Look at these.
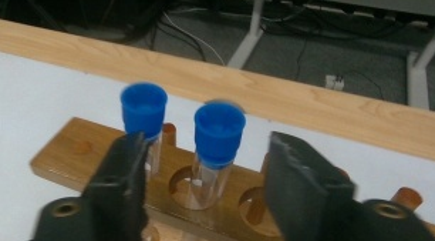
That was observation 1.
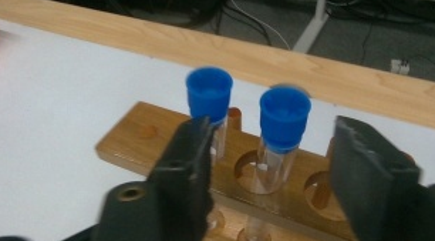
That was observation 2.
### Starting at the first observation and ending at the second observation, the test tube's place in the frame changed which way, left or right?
right

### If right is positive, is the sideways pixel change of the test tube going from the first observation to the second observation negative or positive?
positive

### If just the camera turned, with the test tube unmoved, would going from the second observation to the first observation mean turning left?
no

